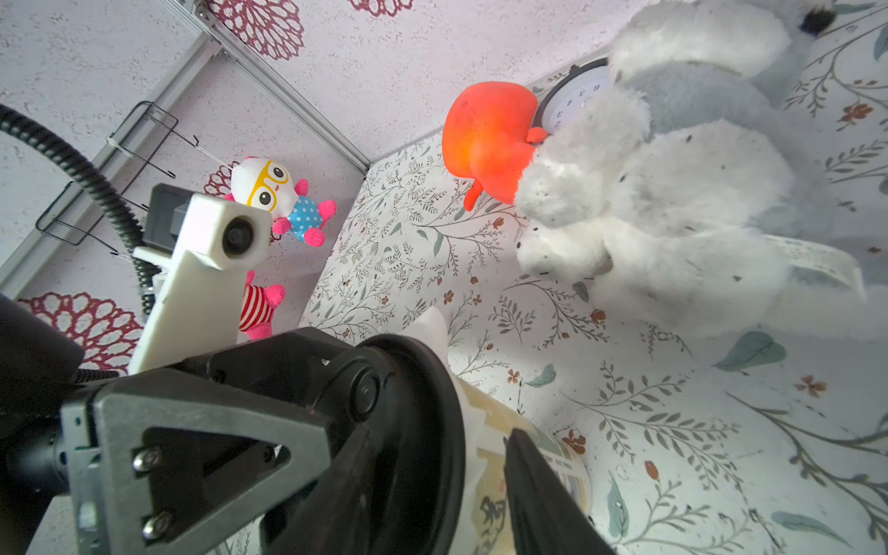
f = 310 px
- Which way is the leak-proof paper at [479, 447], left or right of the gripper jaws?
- Right.
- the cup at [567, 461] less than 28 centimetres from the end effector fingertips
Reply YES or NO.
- YES.
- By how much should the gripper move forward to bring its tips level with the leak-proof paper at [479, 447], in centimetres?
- About 0.8 centimetres.
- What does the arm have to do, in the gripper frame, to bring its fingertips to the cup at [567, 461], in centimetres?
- Right: 7.8 centimetres, down: 9.7 centimetres, forward: 6.2 centimetres.
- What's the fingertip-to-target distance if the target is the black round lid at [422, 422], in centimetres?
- About 1.1 centimetres.
